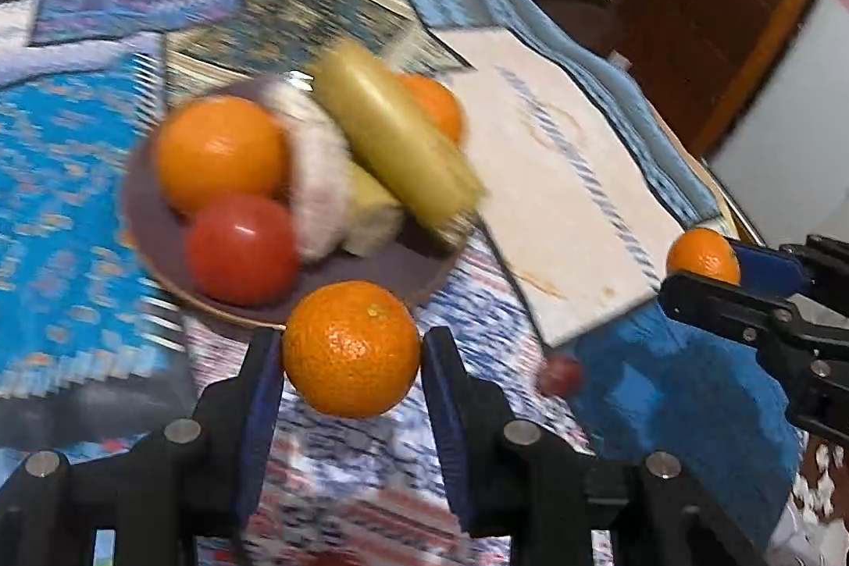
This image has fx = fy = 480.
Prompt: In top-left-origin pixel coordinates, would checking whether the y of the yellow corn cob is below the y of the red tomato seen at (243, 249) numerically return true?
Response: yes

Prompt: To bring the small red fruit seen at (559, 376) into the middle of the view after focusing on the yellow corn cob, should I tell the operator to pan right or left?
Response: right

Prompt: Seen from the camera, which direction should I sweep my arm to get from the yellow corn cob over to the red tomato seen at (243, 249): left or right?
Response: left

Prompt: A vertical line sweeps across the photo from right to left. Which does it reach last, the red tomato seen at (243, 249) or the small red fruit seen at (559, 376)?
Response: the red tomato

